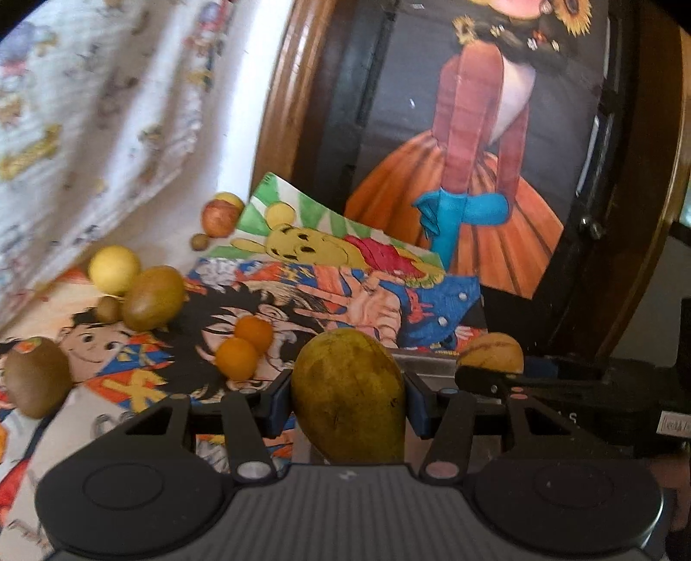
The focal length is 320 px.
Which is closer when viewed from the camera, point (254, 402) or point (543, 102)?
point (254, 402)

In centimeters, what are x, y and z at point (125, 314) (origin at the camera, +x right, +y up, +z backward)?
(-19.8, -1.4, -23.5)

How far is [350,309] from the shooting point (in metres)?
0.365

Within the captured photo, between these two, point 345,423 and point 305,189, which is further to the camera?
point 305,189

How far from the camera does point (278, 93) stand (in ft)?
1.550

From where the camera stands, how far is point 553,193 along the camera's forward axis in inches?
27.71

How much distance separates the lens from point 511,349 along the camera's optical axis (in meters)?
0.203

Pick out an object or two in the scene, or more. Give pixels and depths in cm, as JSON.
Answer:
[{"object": "yellow round fruit", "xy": [113, 270], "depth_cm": 26.2}, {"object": "apple", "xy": [220, 218], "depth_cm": 46.1}]

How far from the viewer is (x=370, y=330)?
34.7 centimetres

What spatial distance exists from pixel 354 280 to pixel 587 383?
0.292m

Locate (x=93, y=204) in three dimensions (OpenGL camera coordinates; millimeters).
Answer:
(-263, 98, -243)

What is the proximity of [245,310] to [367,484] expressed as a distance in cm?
29.8

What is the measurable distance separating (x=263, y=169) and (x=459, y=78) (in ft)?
1.699

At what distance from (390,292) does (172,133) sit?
1.142ft

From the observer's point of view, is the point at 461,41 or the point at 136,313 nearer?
the point at 136,313

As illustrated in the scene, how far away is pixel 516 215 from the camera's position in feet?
2.446

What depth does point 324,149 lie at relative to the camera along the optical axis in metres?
0.721

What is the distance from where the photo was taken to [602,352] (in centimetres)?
62.8
